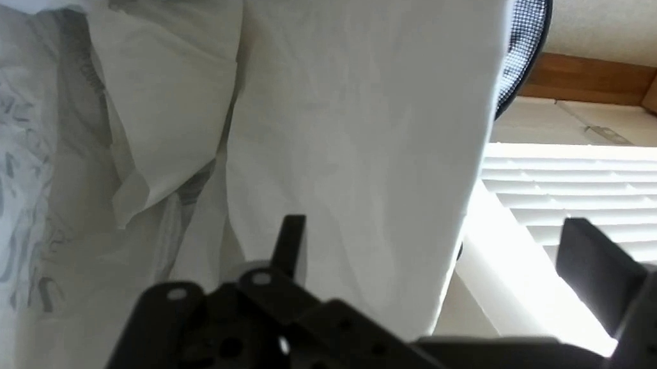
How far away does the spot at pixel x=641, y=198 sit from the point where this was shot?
837 millimetres
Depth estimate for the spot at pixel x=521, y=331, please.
562 millimetres
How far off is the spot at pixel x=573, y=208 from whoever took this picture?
773 millimetres
